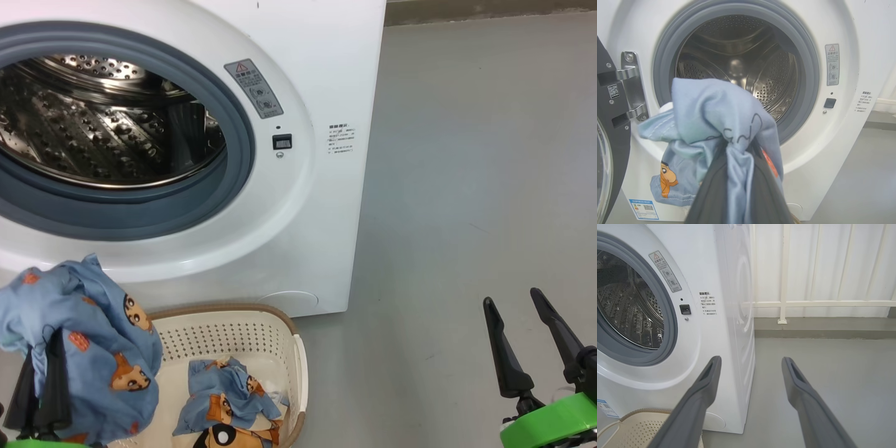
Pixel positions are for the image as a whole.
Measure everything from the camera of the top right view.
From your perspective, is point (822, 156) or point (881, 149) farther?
point (881, 149)

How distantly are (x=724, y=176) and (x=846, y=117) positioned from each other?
1.181 ft

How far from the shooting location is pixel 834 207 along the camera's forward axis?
2.043ft

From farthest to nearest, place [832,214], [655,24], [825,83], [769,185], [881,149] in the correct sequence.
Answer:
[881,149], [832,214], [825,83], [655,24], [769,185]

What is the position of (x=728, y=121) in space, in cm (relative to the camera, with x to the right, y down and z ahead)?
(-0.9, 0.5, 7.6)

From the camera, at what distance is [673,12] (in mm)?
234

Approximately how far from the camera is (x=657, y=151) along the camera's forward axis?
349 mm

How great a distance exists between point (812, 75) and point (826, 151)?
199 mm

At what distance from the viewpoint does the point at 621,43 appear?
245 millimetres

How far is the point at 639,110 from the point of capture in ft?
0.947

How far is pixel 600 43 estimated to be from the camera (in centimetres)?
19.4

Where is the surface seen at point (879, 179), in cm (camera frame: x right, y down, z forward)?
(68.0, 34.8, 77.9)

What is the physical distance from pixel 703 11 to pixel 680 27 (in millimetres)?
47

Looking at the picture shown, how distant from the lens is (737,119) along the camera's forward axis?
75 millimetres

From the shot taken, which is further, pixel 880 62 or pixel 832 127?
pixel 832 127

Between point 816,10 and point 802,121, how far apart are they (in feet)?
0.724

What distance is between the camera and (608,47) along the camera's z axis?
234 mm
